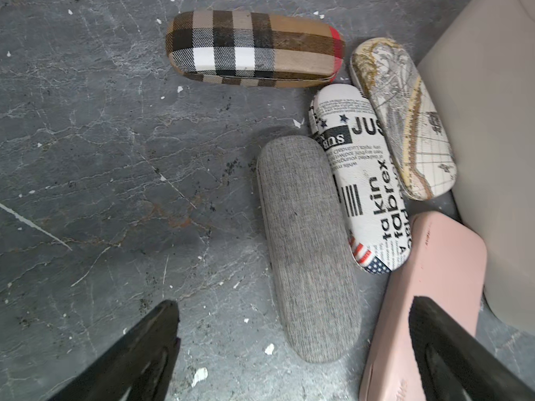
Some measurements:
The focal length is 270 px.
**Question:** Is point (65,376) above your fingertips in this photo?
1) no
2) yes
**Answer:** 1

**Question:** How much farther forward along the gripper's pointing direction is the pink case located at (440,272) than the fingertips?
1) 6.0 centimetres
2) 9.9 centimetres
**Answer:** 2

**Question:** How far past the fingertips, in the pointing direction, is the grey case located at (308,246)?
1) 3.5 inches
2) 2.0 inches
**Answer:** 1

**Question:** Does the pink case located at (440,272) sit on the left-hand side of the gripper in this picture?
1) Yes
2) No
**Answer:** 2

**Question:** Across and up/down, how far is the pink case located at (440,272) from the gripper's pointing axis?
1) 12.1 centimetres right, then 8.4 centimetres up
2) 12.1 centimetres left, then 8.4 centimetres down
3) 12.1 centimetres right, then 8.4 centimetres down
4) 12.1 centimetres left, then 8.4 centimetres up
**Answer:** 3

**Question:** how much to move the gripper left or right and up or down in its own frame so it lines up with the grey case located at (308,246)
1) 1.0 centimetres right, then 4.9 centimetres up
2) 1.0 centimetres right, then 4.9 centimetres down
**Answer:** 2

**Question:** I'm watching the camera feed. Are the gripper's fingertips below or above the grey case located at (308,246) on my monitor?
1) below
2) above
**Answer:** 1

